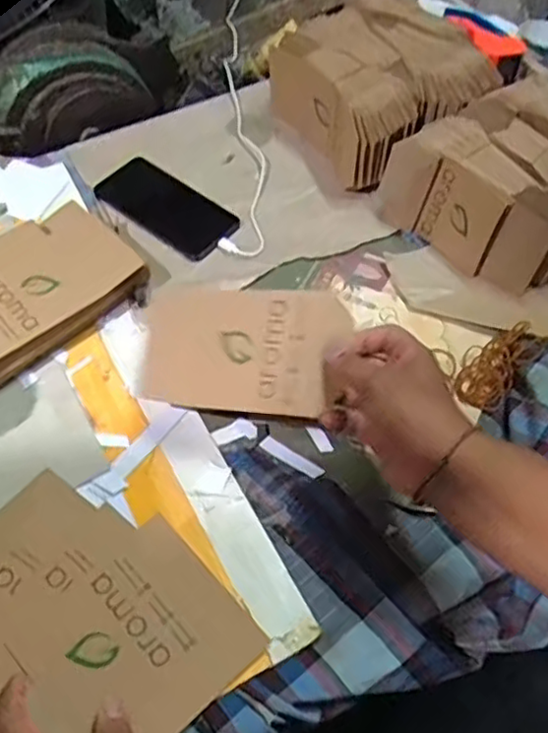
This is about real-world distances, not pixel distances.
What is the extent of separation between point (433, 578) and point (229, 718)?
0.597 ft

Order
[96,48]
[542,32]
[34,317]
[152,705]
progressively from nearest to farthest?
[152,705] → [34,317] → [96,48] → [542,32]

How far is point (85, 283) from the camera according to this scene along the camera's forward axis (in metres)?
0.647

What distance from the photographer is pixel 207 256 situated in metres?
0.736

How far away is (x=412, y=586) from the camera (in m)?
0.492

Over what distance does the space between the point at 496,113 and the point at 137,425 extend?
49.2 cm

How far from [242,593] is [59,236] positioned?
1.359 ft

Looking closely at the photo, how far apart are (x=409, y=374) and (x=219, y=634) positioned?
231 mm

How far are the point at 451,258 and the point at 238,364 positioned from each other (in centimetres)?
31.8

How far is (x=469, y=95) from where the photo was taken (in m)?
0.736

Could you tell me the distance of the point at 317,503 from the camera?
54.4cm

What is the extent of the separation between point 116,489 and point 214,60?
668 mm

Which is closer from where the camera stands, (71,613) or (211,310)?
(71,613)

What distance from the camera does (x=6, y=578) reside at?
48.5 cm

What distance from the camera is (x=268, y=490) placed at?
554 millimetres

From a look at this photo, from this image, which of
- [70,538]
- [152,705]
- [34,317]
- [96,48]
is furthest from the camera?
[96,48]

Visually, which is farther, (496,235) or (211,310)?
(496,235)

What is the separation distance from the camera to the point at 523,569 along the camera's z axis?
15.61 inches

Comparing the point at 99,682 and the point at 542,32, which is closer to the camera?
the point at 99,682

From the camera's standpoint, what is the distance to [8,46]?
84.6cm

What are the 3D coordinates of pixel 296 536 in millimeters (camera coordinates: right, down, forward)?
(19, 139, 529)

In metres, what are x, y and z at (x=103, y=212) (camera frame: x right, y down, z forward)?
(-0.193, -0.175, 0.762)

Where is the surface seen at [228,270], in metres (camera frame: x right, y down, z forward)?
(-0.049, -0.104, 0.720)
